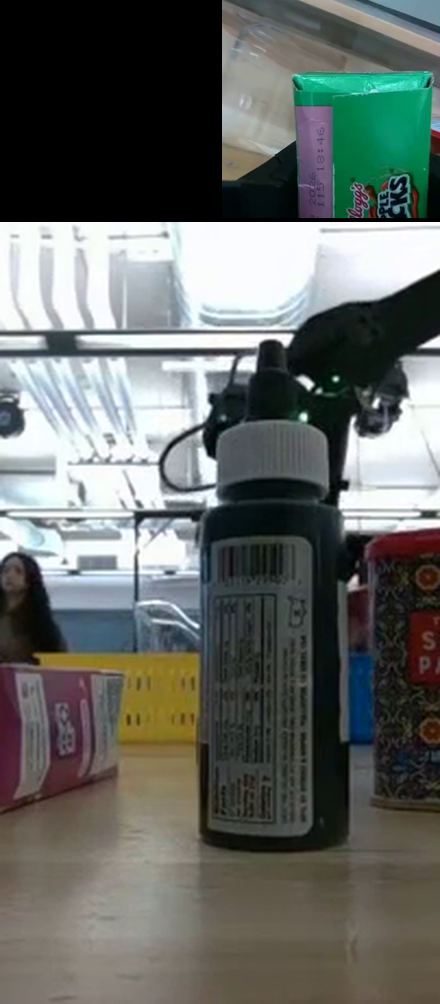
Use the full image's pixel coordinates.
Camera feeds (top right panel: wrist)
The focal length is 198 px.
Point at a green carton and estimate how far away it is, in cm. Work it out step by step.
Pixel: (362, 145)
Edge pixels: (296, 144), (430, 144)
Size in pixels = 430 - 296 = 134 px
Actual size ≈ 4.1 cm
Distance = focal length × actual size / size in pixels = 198 × 4.1 / 134 = 6.1 cm
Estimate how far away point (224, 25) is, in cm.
18.9
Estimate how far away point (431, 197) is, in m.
0.061
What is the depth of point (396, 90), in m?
0.058
